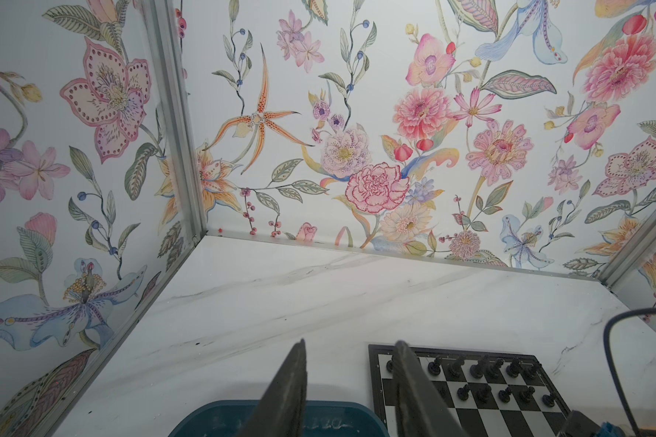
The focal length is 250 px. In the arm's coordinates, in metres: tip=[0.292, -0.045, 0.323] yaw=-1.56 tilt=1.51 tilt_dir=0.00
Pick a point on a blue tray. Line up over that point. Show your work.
Blue tray: at (214, 410)
Where the gripper would land: below the picture
Gap right in the picture ~ -0.113 m
Gap up in the picture ~ 0.088 m
Picture right, in the arm's axes = (cos(yaw), sin(yaw)) = (cos(-1.56), sin(-1.56)) = (0.011, -1.000)
Picture up, in the arm's axes = (-sin(yaw), cos(yaw)) = (1.000, 0.011)
Move = gap right * picture right + gap up * picture up = -0.113 * (0.011, -1.000) + 0.088 * (1.000, 0.011) = (0.087, 0.114) m
Target = tip + move = (0.292, -0.045) + (0.087, 0.114) = (0.379, 0.069) m
Length of the move = sqrt(0.087**2 + 0.114**2) = 0.143 m
Lined up before the move (within 0.02 m)? 0.143 >= 0.02, so no
